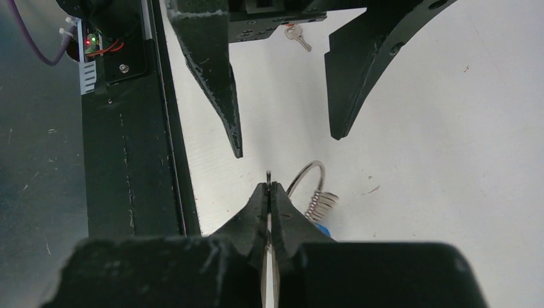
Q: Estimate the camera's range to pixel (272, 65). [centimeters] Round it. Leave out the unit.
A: 41
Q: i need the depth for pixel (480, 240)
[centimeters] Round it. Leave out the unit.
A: 33
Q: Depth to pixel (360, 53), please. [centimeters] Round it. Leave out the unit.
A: 16
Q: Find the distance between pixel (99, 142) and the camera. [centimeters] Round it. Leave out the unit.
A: 41
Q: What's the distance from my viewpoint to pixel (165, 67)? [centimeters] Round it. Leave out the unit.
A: 43
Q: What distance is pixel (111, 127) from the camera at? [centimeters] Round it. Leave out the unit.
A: 41
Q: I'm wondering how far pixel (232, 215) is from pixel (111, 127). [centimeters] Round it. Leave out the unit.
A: 23
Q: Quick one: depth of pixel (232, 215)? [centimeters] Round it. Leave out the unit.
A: 37
